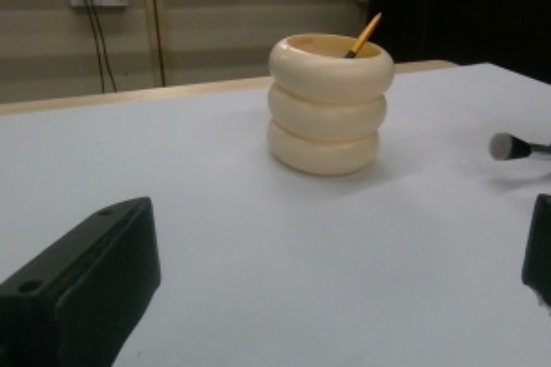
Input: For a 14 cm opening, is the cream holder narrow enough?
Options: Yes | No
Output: Yes
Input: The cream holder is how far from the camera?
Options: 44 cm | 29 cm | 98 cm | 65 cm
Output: 29 cm
